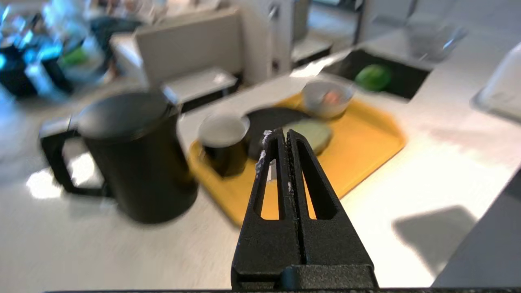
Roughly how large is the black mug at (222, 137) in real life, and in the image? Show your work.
Real size ≈ 11.6 cm
Endpoints: (221, 175), (224, 114)
Size in the image = √((224 - 221)² + (175 - 114)²) = 61 px
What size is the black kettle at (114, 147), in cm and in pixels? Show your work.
Real size ≈ 19.1 cm
Endpoints: (102, 100), (133, 219)
Size in the image = √((133 - 102)² + (219 - 100)²) = 123 px
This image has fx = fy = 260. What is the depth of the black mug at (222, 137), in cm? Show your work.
Distance from the camera = focal length · real size / size in the image = 260 · 11.6 / 61 = 49.4 cm
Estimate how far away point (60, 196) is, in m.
0.497
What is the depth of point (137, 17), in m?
2.919
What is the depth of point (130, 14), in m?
2.901
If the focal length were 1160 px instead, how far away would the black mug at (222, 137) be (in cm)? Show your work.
Distance from the camera = focal length · real size / size in the image = 1160 · 11.6 / 61 = 220.6 cm
